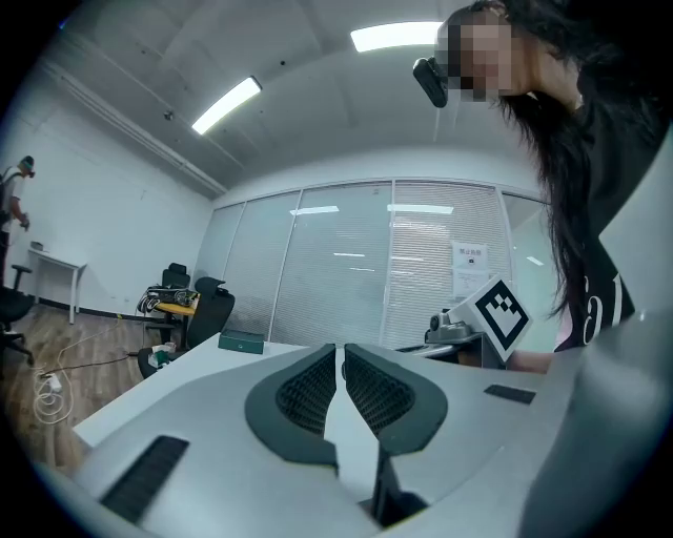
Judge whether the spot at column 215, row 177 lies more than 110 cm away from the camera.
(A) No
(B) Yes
(B)
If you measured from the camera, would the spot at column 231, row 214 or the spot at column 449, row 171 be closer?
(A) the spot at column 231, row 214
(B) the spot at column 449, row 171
(B)
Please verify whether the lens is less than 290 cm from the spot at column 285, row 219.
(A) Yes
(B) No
(A)
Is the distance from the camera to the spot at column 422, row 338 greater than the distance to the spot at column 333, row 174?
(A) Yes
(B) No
(B)
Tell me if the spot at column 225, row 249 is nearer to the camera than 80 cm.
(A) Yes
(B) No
(B)
